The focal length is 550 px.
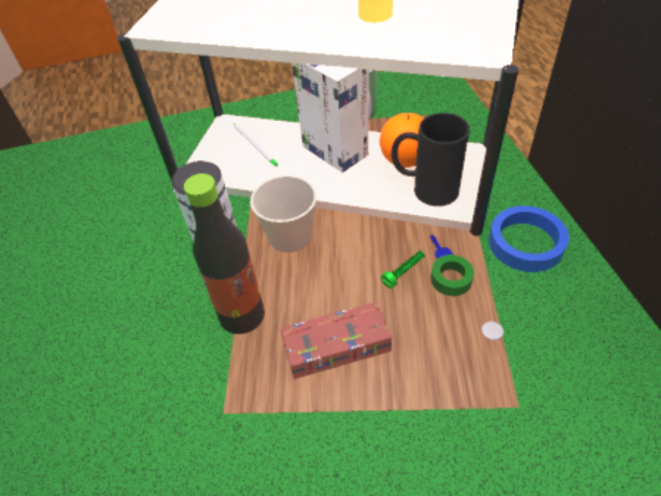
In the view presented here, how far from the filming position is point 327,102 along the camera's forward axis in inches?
30.46

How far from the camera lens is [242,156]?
2.937ft

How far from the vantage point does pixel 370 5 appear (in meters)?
0.651

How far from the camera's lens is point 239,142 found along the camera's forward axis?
0.921m

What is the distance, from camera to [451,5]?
0.683 meters

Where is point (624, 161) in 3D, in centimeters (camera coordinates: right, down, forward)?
(54.6, -16.1, 103.1)

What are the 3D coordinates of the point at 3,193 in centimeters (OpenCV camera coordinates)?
(-54.0, -9.0, 89.7)

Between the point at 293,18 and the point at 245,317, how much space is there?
37.7cm

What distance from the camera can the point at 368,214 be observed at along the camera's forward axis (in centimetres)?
81.3

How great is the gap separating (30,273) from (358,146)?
0.515 meters

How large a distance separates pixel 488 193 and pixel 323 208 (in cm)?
24.4

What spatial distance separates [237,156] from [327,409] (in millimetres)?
455

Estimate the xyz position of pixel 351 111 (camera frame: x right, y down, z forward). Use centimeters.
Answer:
(2.9, -19.5, 78.4)

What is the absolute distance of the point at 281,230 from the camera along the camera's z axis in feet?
2.383

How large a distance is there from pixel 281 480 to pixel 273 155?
0.508 m

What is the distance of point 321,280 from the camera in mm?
742

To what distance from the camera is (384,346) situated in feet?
2.139
